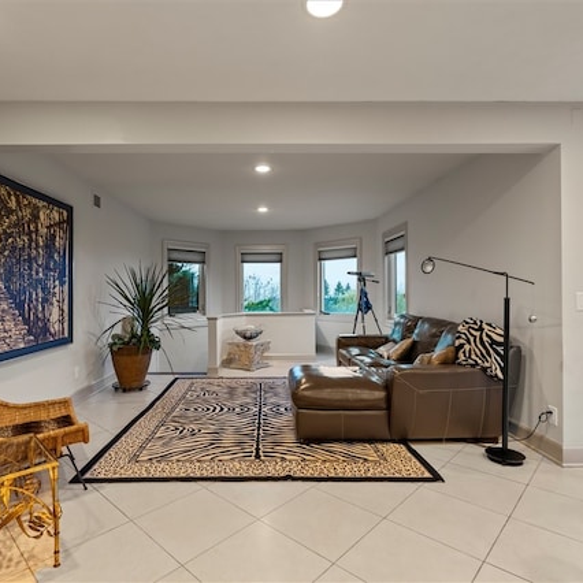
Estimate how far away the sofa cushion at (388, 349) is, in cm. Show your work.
Edge pixels: (395, 342), (383, 357)
Physical size ~ 23.3 cm
Apparent size = sqrt((395 - 383)**2 + (357 - 342)**2) = 19 px
Focal length ~ 360 px
Depth = focal length * physical size / apparent size = 360 * 23.3 / 19 = 441.5 cm
